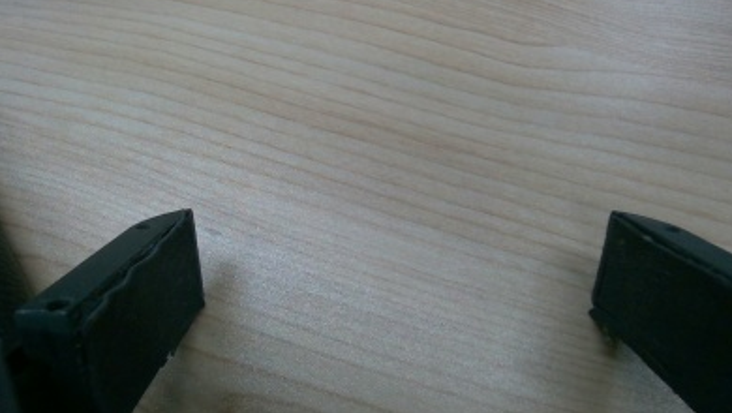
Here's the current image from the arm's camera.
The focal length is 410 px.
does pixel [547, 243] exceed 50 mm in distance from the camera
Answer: yes
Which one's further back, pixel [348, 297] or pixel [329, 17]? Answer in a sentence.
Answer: Checking pixel [348, 297] against pixel [329, 17], the farther from the camera turns out to be pixel [329, 17].
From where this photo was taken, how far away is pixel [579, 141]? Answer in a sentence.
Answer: The estimated depth of pixel [579, 141] from the camera is 115 mm.
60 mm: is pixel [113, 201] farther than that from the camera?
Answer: yes
